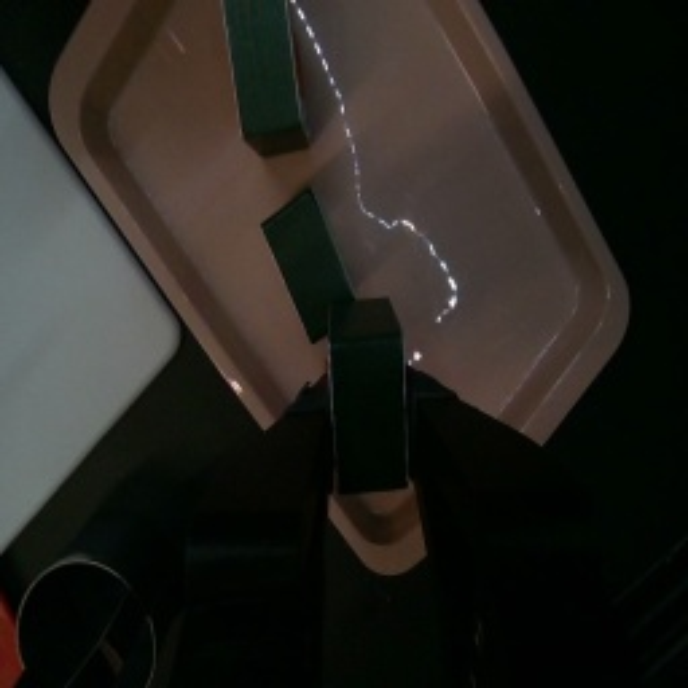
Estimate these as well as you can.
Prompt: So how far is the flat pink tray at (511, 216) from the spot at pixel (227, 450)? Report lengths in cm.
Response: 14.8 cm

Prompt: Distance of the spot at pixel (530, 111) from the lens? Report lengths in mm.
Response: 169 mm

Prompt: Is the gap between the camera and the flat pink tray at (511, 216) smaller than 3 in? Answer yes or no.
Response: no

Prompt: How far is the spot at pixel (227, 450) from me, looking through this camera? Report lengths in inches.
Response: 7.5 in

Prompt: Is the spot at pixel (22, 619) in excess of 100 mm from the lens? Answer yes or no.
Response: yes

